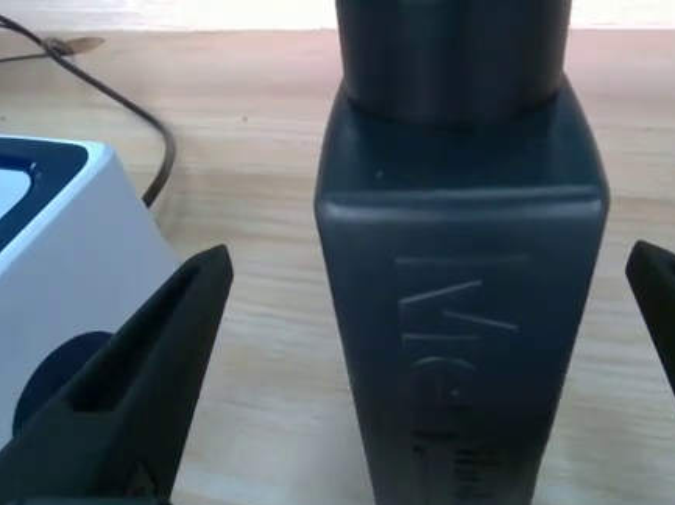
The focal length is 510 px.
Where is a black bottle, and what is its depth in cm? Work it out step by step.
Position in the image: (462, 200)
Opposite edges: (328, 268), (593, 268)
Size in the image = 593 − 328 = 265 px
Physical size ≈ 3.1 cm
Distance from the camera = focal length × physical size ÷ size in the image = 510 × 3.1 ÷ 265 = 6.0 cm
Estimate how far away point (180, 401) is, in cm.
9.1
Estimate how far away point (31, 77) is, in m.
0.384
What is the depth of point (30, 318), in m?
0.119
